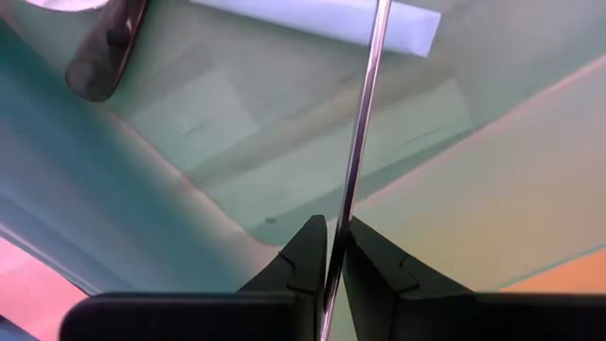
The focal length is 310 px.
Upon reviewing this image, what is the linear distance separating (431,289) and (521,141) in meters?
0.108

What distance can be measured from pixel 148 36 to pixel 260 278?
11.1cm

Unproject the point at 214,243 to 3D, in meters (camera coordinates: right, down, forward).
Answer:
(-0.053, 0.041, 0.177)

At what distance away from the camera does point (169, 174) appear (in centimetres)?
15.6

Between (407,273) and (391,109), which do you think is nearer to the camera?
(407,273)

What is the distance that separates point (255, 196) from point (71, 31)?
0.104 meters

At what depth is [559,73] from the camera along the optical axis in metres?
0.118

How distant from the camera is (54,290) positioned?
209mm

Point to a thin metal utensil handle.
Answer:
(359,142)

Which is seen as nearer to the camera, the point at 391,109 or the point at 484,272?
the point at 391,109

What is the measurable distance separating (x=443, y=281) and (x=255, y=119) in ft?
0.332

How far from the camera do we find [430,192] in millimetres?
149

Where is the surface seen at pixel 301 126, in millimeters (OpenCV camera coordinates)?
(-2, -21, 137)

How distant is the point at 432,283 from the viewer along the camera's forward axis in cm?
6.1

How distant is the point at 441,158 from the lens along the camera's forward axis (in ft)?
0.458

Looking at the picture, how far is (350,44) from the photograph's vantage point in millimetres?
118

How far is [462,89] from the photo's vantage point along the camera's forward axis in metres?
0.123
